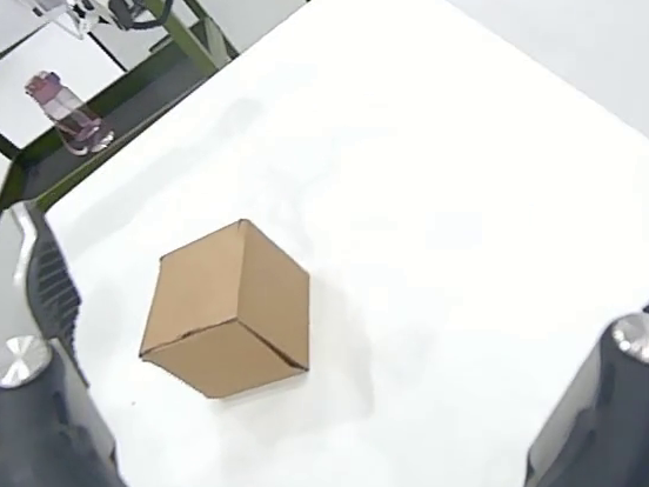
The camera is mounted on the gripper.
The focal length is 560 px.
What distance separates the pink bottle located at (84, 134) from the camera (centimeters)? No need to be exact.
About 119 centimeters.
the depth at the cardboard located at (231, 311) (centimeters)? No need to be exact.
It's about 35 centimeters away.
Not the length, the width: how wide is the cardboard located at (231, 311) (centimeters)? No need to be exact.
I'd estimate 11 centimeters.
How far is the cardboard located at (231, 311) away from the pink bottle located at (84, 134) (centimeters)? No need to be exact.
That's roughly 100 centimeters.
